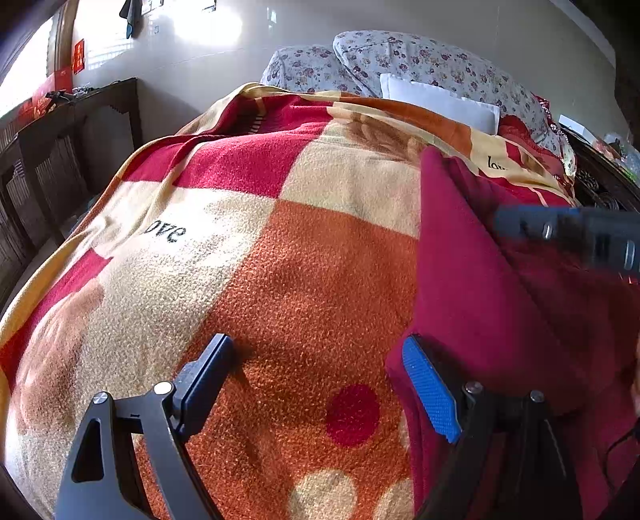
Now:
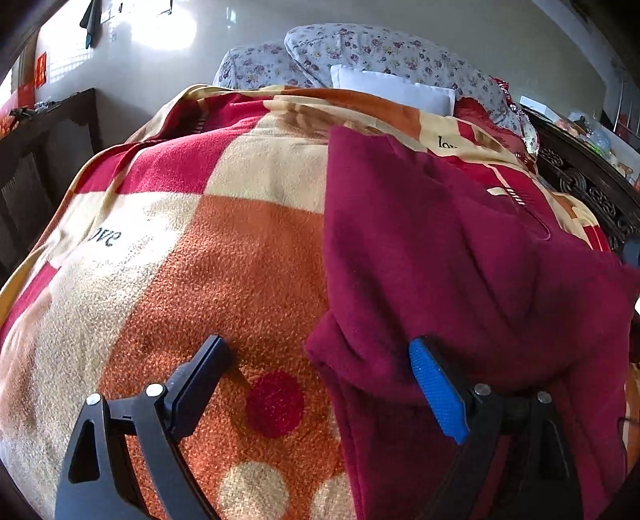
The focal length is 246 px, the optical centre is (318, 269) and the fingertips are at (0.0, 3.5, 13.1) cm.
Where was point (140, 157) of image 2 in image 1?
[200, 151]
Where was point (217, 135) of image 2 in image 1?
[287, 139]
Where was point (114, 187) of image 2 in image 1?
[171, 179]
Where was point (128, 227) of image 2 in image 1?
[192, 223]
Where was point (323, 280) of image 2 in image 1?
[400, 298]
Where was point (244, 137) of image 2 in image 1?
[316, 144]
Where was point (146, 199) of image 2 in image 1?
[211, 196]
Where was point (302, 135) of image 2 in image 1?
[369, 147]
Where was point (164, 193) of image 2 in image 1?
[233, 192]
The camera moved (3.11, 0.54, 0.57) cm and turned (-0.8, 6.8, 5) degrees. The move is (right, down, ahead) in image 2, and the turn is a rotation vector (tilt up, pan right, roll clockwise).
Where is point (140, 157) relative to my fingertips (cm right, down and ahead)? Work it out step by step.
Same point in image 1: (200, 151)
Lens distortion: too large to triangulate
Depth ≈ 19.3 cm
Right of the camera ≈ -19.1 cm
Down from the camera ≈ -12.0 cm
Offset = (right, down, depth) − fingertips = (-19.1, -12.0, 19.3) − (0.0, 3.5, 13.1) = (-19.1, -15.5, 6.2) cm
Between the fingers? no
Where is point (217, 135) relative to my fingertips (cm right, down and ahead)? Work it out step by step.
Same point in image 1: (287, 139)
Lens distortion: too large to triangulate
Depth ≈ 19.5 cm
Right of the camera ≈ -9.6 cm
Down from the camera ≈ -12.7 cm
Offset = (right, down, depth) − fingertips = (-9.6, -12.7, 19.5) − (0.0, 3.5, 13.1) = (-9.6, -16.2, 6.4) cm
Between the fingers? no
